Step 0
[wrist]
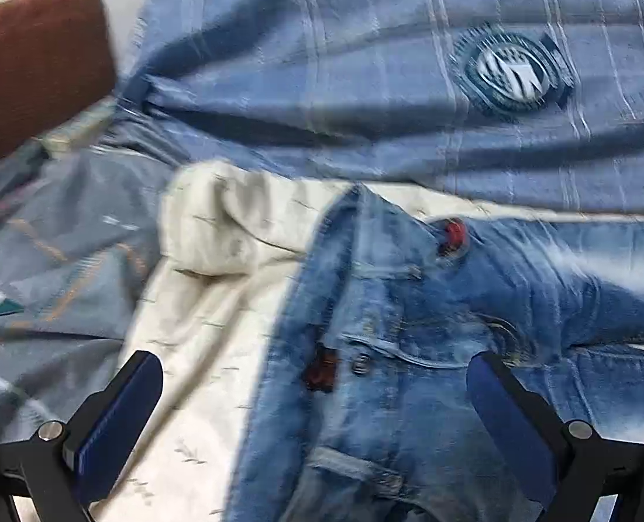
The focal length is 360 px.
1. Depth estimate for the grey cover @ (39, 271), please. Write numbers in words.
Two hundred sixty-four millimetres
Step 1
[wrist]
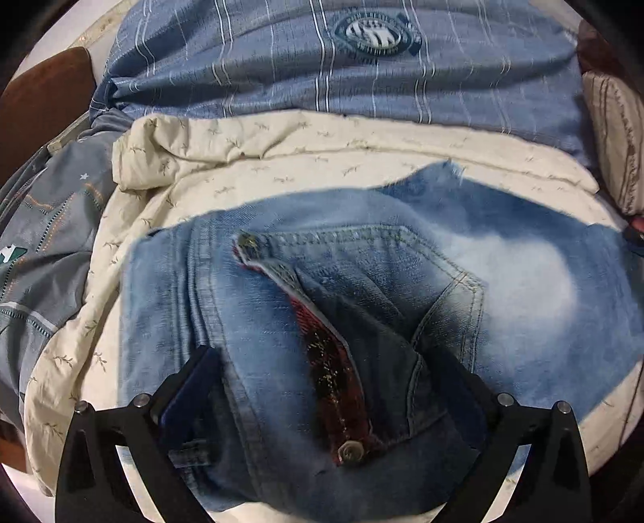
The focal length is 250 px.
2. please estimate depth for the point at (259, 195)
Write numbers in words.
Two hundred thirty-nine millimetres
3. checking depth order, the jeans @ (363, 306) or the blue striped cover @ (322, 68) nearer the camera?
The jeans
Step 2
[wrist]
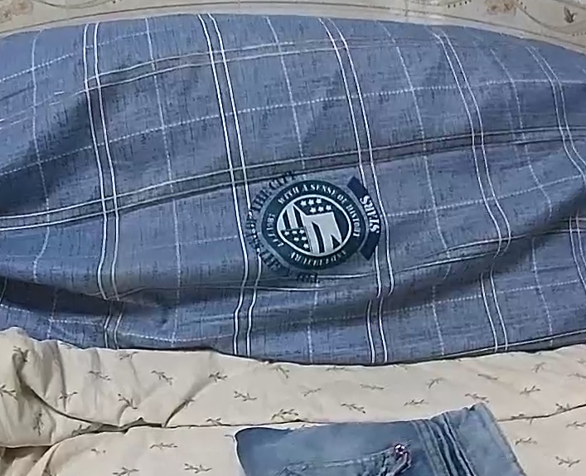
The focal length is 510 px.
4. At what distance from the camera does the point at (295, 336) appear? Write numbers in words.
Five hundred eighty-five millimetres
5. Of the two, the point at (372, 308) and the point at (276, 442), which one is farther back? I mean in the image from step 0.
The point at (372, 308)
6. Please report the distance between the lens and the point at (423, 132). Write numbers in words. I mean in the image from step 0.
Three hundred eighty millimetres
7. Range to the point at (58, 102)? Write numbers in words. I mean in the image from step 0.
Five hundred ninety-nine millimetres
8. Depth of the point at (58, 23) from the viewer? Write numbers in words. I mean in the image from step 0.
Five hundred twenty-eight millimetres
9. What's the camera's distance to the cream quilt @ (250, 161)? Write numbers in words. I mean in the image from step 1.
Two hundred eighty-nine millimetres
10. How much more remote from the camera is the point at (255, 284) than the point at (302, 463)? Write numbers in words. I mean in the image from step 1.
Thirty-seven millimetres
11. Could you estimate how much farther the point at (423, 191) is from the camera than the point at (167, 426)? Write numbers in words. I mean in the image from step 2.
One hundred fifty-one millimetres
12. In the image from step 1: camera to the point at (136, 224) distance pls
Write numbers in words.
Two hundred sixteen millimetres
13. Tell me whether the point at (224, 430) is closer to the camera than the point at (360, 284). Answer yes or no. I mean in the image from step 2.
Yes
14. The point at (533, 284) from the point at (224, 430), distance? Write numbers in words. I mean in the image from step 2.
Four hundred forty-one millimetres
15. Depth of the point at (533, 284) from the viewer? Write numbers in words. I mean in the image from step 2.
Six hundred twenty-nine millimetres
